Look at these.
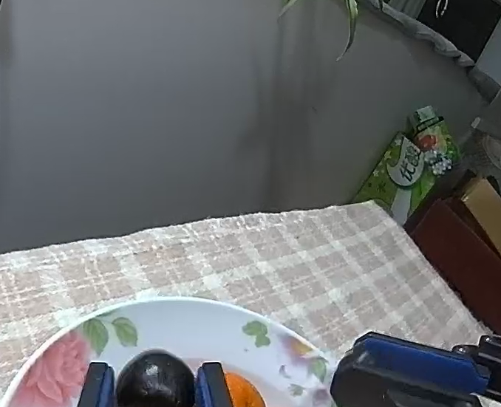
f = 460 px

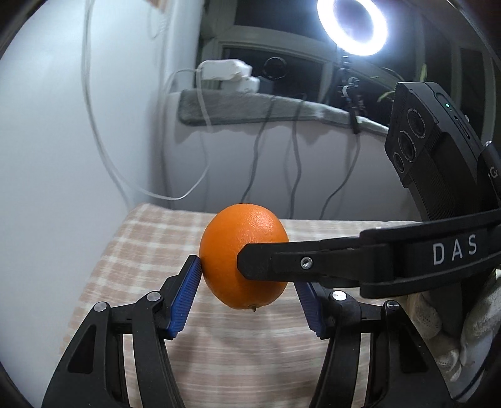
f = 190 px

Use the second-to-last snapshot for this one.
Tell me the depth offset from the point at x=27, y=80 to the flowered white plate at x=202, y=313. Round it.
-13 cm.

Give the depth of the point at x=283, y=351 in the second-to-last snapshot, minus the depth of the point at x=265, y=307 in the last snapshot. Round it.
3 cm.

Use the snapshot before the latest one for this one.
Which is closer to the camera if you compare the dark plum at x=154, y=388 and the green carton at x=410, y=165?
The dark plum.

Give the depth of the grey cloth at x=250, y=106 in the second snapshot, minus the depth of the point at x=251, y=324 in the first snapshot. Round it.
16 cm.

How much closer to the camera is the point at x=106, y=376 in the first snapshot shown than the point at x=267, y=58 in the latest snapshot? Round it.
79 cm.

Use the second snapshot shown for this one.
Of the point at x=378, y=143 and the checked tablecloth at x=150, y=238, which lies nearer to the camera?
The checked tablecloth at x=150, y=238.

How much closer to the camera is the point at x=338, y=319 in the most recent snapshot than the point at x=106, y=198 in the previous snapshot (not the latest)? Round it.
43 cm.

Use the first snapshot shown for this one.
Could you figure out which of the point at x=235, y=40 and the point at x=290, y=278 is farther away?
The point at x=235, y=40.

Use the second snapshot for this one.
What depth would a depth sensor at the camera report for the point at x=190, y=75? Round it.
46 cm.

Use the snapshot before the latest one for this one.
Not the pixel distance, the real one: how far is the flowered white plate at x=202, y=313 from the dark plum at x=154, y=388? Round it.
9 cm.

